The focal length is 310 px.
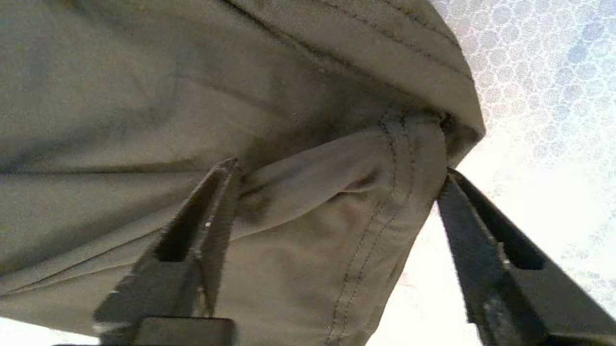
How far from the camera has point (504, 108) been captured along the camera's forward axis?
0.133 metres

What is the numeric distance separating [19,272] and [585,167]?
0.283m

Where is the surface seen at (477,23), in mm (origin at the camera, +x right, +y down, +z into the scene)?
(66, -59, 119)

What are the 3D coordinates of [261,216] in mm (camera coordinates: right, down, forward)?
(-20, 18, 131)

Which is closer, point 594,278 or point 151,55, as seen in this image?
point 151,55

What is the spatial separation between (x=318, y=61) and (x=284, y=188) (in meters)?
0.052

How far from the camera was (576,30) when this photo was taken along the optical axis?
120 mm

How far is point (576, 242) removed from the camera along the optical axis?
0.158 meters

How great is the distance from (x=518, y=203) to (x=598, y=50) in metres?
0.072

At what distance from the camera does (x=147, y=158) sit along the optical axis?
13.5 cm

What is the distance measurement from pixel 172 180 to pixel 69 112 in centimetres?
5.0

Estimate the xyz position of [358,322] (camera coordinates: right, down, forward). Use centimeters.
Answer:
(2.6, 7.7, 15.9)

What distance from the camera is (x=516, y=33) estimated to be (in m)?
0.121

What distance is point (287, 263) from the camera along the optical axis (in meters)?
0.148

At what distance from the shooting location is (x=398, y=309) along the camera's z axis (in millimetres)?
179

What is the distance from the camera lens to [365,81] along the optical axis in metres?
0.122

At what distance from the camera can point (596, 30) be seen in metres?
0.120

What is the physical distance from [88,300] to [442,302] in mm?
196

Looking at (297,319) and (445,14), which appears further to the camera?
(297,319)

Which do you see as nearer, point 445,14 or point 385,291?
point 445,14

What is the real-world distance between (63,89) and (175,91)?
0.047 m
